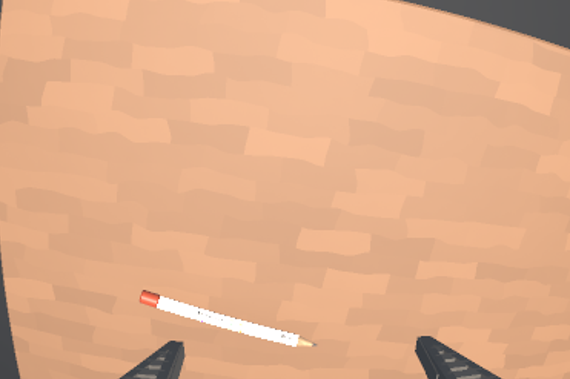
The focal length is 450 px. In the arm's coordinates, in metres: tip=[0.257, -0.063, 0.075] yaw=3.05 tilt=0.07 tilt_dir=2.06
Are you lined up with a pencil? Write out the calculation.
Pencil: at (223, 319)
Spot straight below the gripper: (282, 221)
Error right in the image ≈ -0.039 m
Error up in the image ≈ -0.067 m
Image right, in the arm's axes = (cos(yaw), sin(yaw)) = (cos(3.05), sin(3.05)) = (-0.996, 0.091)
Image up, in the arm's axes = (-sin(yaw), cos(yaw)) = (-0.091, -0.996)
Move = error right × image right + error up × image up = -0.039 × (-0.996, 0.091) + (-0.067) × (-0.091, -0.996) = (0.045, 0.063) m
Target = tip + move = (0.257, -0.063) + (0.045, 0.063) = (0.302, 0.000) m
Length of the move = √(0.045² + 0.063²) = 0.077 m
Lined up (within 0.02 m)? 0.077 ≥ 0.02, so no
